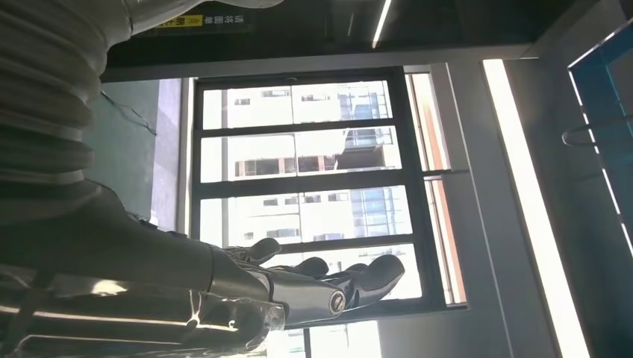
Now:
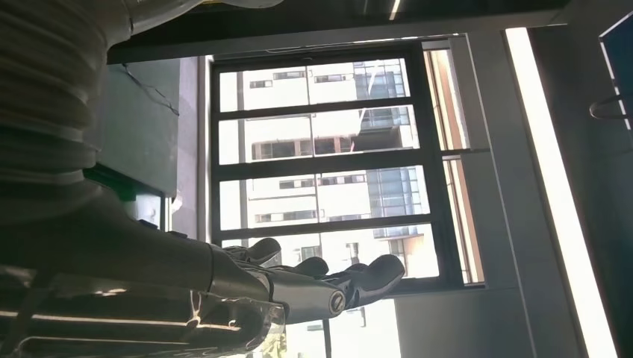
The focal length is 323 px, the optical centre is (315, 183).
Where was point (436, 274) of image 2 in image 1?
[419, 294]
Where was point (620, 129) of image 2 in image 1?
[590, 155]
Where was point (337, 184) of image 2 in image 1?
[321, 202]
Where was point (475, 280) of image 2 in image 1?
[457, 300]
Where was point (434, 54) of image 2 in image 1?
[415, 77]
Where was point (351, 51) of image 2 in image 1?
[334, 73]
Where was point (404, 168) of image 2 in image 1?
[387, 187]
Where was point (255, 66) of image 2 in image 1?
[240, 84]
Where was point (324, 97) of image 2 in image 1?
[308, 116]
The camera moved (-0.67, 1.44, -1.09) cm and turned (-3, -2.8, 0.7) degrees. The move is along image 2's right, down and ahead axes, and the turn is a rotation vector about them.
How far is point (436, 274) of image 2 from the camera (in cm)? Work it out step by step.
Same point in image 1: (419, 294)
Lens distortion: small
With the camera's turn undone = (419, 294) rotated by (3, 2.8, -0.7) degrees = (436, 276)
Disparity in y = 276 - 274 = 2 px, too small to triangulate
Depth ~ 237.6 cm
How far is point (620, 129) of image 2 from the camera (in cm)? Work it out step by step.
Same point in image 1: (590, 155)
Lens distortion: small
With the camera's turn undone = (590, 155) rotated by (3, 2.8, -0.7) degrees = (620, 133)
Disparity in y = 133 - 129 = 4 px, too small to triangulate
Depth ~ 187.1 cm
